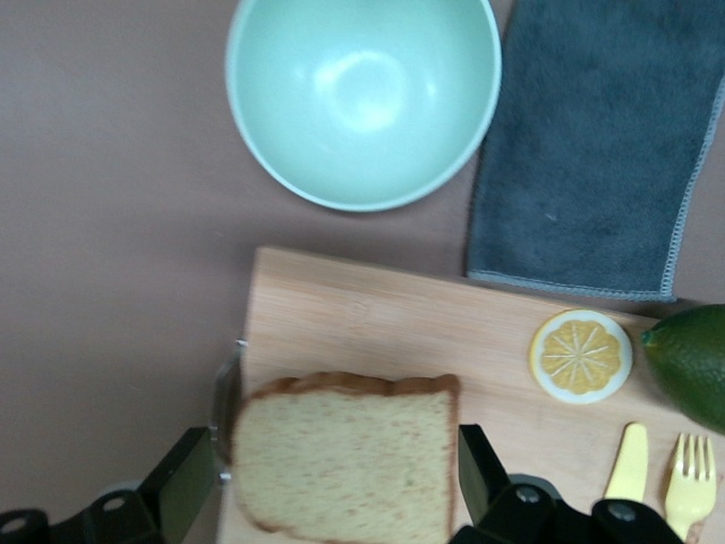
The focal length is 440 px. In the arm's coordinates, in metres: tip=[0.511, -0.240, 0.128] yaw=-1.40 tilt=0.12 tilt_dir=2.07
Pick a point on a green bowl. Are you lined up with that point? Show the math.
Green bowl: pixel (364, 99)
Where the gripper would land: (367, 340)
Offset right in the picture ≈ 0.000 m
Offset up in the picture ≈ 0.145 m
Picture right, in the arm's axes = (cos(yaw), sin(yaw)) = (cos(-1.40), sin(-1.40)) = (0.170, -0.985)
Picture up, in the arm's axes = (-sin(yaw), cos(yaw)) = (0.985, 0.170)
Move = offset right × picture right + offset up × picture up = 0.000 × (0.170, -0.985) + 0.145 × (0.985, 0.170) = (0.143, 0.025) m
Target = tip + move = (0.511, -0.240) + (0.143, 0.025) = (0.654, -0.215) m
Distance to move = √(0.143² + 0.025²) = 0.145 m
Lined up (within 0.02 m)? 0.145 ≥ 0.02, so no
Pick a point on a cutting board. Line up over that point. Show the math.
Cutting board: pixel (323, 312)
Where the gripper would land: (367, 340)
Offset right in the picture ≈ -0.028 m
Offset up in the picture ≈ 0.018 m
Picture right, in the arm's axes = (cos(yaw), sin(yaw)) = (cos(-1.40), sin(-1.40)) = (0.170, -0.985)
Picture up, in the arm's axes = (-sin(yaw), cos(yaw)) = (0.985, 0.170)
Move = offset right × picture right + offset up × picture up = -0.028 × (0.170, -0.985) + 0.018 × (0.985, 0.170) = (0.013, 0.031) m
Target = tip + move = (0.511, -0.240) + (0.013, 0.031) = (0.524, -0.209) m
Distance to move = √(0.013² + 0.031²) = 0.034 m
Lined up already (within 0.02 m)? 0.034 ≥ 0.02, so no
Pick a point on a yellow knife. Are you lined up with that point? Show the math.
Yellow knife: pixel (628, 481)
Where the gripper would land: (367, 340)
Offset right in the picture ≈ 0.162 m
Offset up in the picture ≈ -0.086 m
Picture right, in the arm's axes = (cos(yaw), sin(yaw)) = (cos(-1.40), sin(-1.40)) = (0.170, -0.985)
Picture up, in the arm's axes = (-sin(yaw), cos(yaw)) = (0.985, 0.170)
Move = offset right × picture right + offset up × picture up = 0.162 × (0.170, -0.985) + (-0.086) × (0.985, 0.170) = (-0.057, -0.174) m
Target = tip + move = (0.511, -0.240) + (-0.057, -0.174) = (0.454, -0.414) m
Distance to move = √((-0.057)² + (-0.174)²) = 0.183 m
Lined up (within 0.02 m)? 0.183 ≥ 0.02, so no
